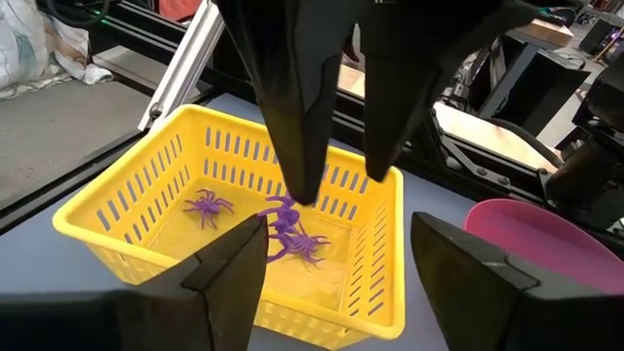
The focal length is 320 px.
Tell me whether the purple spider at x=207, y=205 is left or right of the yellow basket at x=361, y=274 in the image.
left
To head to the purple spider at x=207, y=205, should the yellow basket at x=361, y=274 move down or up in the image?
up
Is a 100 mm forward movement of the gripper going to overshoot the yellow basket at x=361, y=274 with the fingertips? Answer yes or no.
yes
